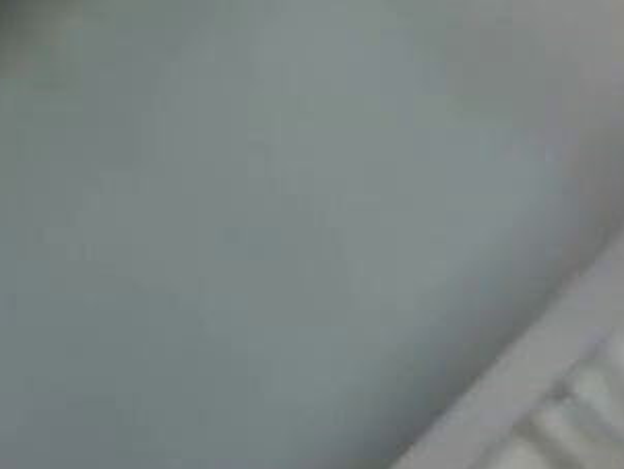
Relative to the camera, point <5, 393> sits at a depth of 37 centimeters.
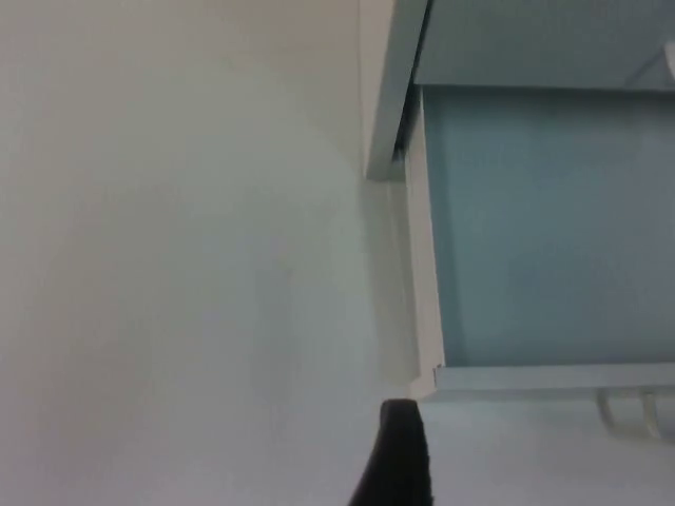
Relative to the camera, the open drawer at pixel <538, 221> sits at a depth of 43 centimeters.
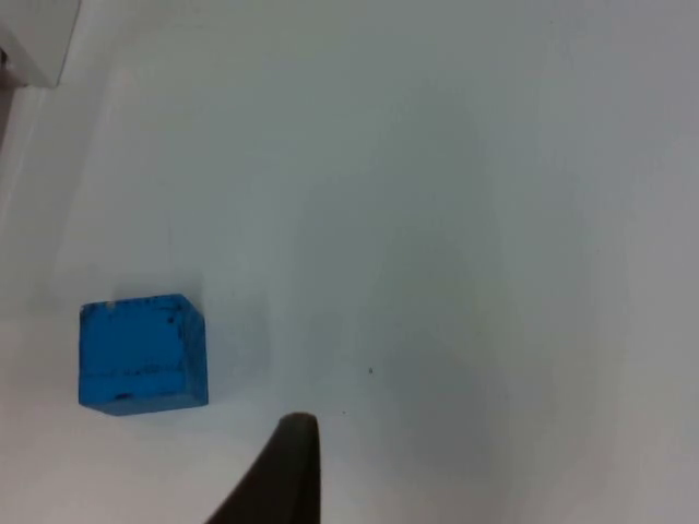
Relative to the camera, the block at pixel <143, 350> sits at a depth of 32 centimeters.
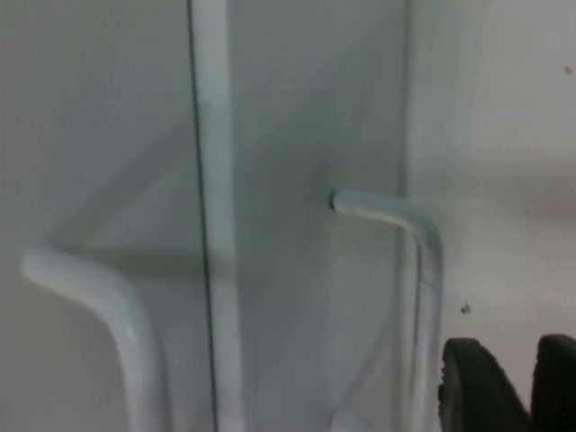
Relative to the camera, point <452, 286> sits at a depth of 19 centimeters.
